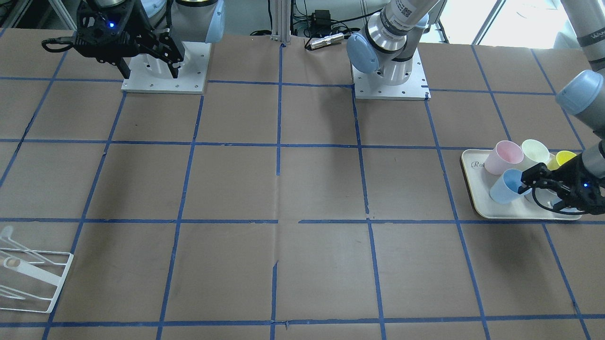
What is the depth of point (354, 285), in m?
0.78
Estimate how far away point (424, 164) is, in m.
0.96
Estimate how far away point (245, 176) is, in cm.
91.3
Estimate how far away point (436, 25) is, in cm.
226.3
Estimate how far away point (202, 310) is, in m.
0.74
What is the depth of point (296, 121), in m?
1.02
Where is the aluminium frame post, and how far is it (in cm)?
(280, 9), 108.5 cm
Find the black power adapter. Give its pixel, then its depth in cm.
(322, 17), 227.3 cm
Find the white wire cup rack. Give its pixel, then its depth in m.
(53, 266), 0.770 m
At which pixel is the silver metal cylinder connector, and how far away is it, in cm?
(335, 38), 118.0 cm
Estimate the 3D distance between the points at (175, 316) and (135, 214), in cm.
28.0
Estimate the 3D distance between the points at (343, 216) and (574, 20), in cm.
63.2
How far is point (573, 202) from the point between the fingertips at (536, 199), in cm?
7.6
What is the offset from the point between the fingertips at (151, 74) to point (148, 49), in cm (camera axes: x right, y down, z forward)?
2.9, -2.0, -7.5
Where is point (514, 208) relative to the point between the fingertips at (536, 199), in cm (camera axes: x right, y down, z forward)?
0.7, 3.0, 9.6
